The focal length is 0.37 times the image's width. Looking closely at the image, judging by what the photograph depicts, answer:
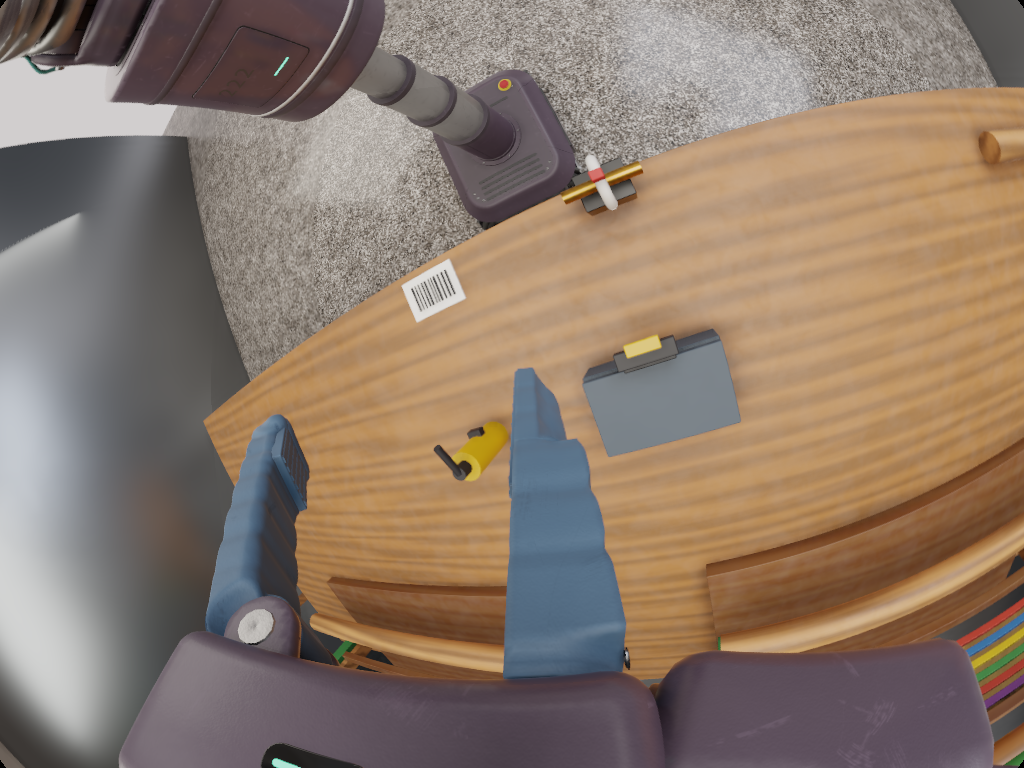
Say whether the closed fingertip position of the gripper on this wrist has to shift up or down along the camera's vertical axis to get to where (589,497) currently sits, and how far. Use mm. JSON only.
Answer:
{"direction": "down", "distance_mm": 19}

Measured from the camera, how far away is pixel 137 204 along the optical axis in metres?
1.561

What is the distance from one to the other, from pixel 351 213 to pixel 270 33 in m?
1.480

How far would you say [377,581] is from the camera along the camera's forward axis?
1107 mm

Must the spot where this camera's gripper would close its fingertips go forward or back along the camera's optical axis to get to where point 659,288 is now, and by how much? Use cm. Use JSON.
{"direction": "forward", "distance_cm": 36.1}

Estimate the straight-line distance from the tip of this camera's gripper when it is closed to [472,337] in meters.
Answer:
0.516

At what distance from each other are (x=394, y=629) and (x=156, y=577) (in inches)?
63.94

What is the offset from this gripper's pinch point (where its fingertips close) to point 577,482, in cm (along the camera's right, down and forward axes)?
(1.4, 1.7, -9.6)

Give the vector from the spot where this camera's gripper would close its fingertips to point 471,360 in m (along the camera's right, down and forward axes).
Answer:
(-0.079, -0.053, 0.518)

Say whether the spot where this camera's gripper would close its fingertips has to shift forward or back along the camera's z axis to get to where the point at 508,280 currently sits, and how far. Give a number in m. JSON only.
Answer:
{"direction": "forward", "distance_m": 0.444}

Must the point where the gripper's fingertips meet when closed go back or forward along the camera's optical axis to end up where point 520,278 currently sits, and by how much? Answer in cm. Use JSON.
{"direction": "forward", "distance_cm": 43.5}

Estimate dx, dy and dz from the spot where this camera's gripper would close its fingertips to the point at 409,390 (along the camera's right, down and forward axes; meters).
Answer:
(-0.219, 0.005, 0.593)

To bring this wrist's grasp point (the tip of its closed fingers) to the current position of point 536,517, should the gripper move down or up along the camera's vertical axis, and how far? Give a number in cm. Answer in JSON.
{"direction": "down", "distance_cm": 2.2}

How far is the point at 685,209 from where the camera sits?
19.69 inches

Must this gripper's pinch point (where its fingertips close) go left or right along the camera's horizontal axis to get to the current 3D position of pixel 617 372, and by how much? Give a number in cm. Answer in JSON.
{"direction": "right", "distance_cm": 15.3}

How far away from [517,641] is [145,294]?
2.942 m

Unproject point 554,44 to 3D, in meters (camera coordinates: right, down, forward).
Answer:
(0.163, -1.300, 1.054)

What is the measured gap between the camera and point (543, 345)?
653mm

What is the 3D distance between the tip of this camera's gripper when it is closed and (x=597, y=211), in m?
0.445

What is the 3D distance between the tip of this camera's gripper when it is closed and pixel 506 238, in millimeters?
492
